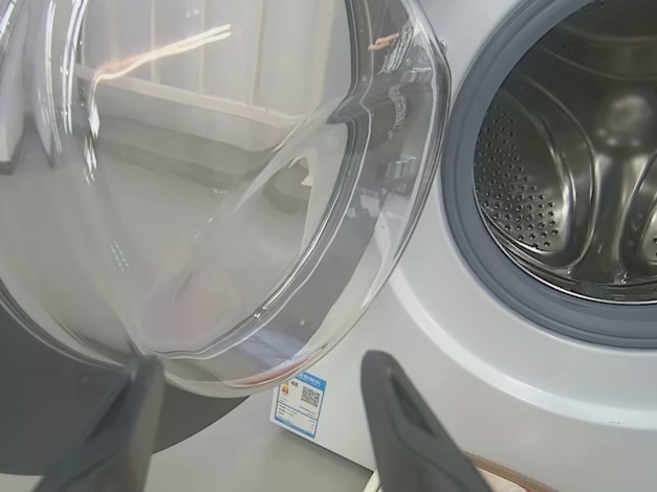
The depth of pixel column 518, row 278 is 21.8 in.
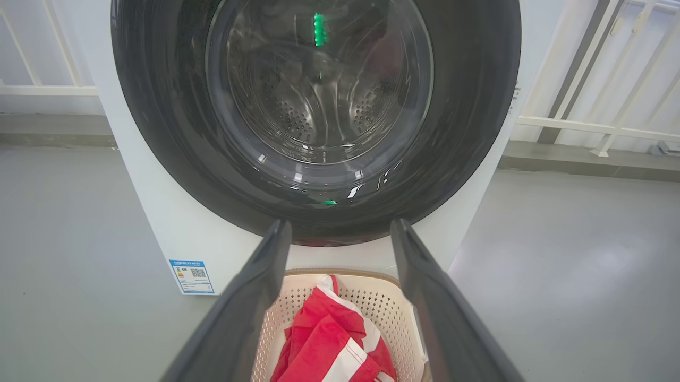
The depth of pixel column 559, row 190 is 49.2 in.
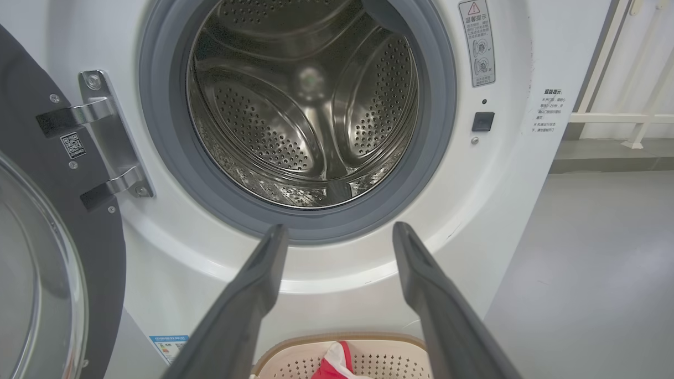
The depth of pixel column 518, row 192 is 13.5 in.
